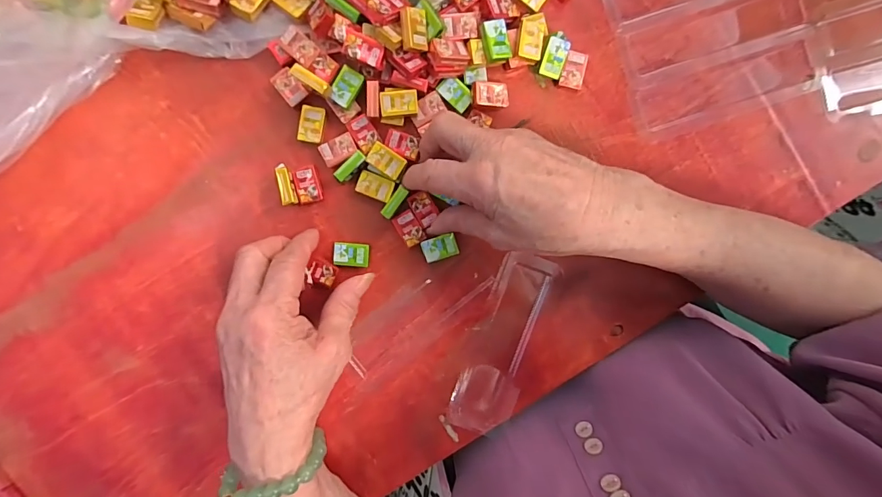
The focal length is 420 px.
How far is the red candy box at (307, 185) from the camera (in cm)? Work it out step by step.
Opposite edges: (302, 167), (312, 202)
Physical size: about 2.6 cm
Size in the image = sqrt((312 - 302)^2 + (202 - 167)^2) = 36 px
Depth = focal length * physical size / size in the image = 420 * 2.6 / 36 = 30.3 cm
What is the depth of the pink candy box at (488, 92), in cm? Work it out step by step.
Opposite edges: (473, 92), (508, 95)
Physical size: about 2.5 cm
Size in the image = sqrt((508 - 473)^2 + (95 - 92)^2) = 35 px
Depth = focal length * physical size / size in the image = 420 * 2.5 / 35 = 30.0 cm
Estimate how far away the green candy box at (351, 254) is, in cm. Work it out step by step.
Opposite edges: (332, 253), (369, 256)
Physical size: about 2.7 cm
Size in the image = sqrt((369 - 332)^2 + (256 - 253)^2) = 37 px
Depth = focal length * physical size / size in the image = 420 * 2.7 / 37 = 30.6 cm
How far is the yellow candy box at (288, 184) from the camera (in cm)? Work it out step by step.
Opposite edges: (280, 163), (290, 205)
Physical size: about 3.1 cm
Size in the image = sqrt((290 - 280)^2 + (205 - 163)^2) = 43 px
Depth = focal length * physical size / size in the image = 420 * 3.1 / 43 = 30.3 cm
